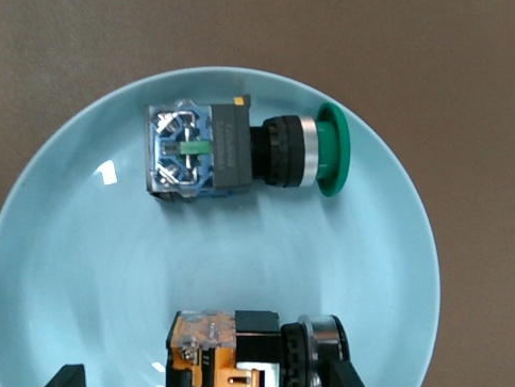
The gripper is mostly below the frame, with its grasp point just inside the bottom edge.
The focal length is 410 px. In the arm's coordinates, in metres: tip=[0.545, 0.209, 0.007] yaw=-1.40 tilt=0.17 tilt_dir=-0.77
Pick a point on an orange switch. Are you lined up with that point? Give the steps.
Orange switch: at (233, 375)
Spot straight below the gripper: (210, 370)
Error right in the picture ≈ 0.008 m
Error up in the picture ≈ 0.004 m
Picture right, in the arm's axes = (cos(yaw), sin(yaw)) = (cos(-1.40), sin(-1.40)) = (0.170, -0.985)
Picture up, in the arm's axes = (-sin(yaw), cos(yaw)) = (0.985, 0.170)
Move = error right × picture right + error up × picture up = 0.008 × (0.170, -0.985) + 0.004 × (0.985, 0.170) = (0.005, -0.007) m
Goal = tip + move = (0.545, 0.209) + (0.005, -0.007) = (0.550, 0.202) m
Distance to move = √(0.005² + (-0.007)²) = 0.009 m
Lined up (within 0.02 m)? 0.009 < 0.02, so yes
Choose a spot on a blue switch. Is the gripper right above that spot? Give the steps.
Blue switch: at (222, 151)
Spot straight below the gripper: (210, 370)
Error right in the picture ≈ 0.007 m
Error up in the picture ≈ 0.085 m
Picture right, in the arm's axes = (cos(yaw), sin(yaw)) = (cos(-1.40), sin(-1.40)) = (0.170, -0.985)
Picture up, in the arm's axes = (-sin(yaw), cos(yaw)) = (0.985, 0.170)
Move = error right × picture right + error up × picture up = 0.007 × (0.170, -0.985) + 0.085 × (0.985, 0.170) = (0.085, 0.008) m
Goal = tip + move = (0.545, 0.209) + (0.085, 0.008) = (0.630, 0.217) m
Distance to move = √(0.085² + 0.008²) = 0.085 m
Lined up (within 0.02 m)? 0.085 ≥ 0.02, so no
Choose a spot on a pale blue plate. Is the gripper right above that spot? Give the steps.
Pale blue plate: at (52, 306)
Spot straight below the gripper: (210, 370)
Error right in the picture ≈ -0.064 m
Error up in the picture ≈ 0.025 m
Picture right, in the arm's axes = (cos(yaw), sin(yaw)) = (cos(-1.40), sin(-1.40)) = (0.170, -0.985)
Picture up, in the arm's axes = (-sin(yaw), cos(yaw)) = (0.985, 0.170)
Move = error right × picture right + error up × picture up = -0.064 × (0.170, -0.985) + 0.025 × (0.985, 0.170) = (0.014, 0.067) m
Goal = tip + move = (0.545, 0.209) + (0.014, 0.067) = (0.559, 0.276) m
Distance to move = √(0.014² + 0.067²) = 0.068 m
Lined up (within 0.02 m)? 0.068 ≥ 0.02, so no
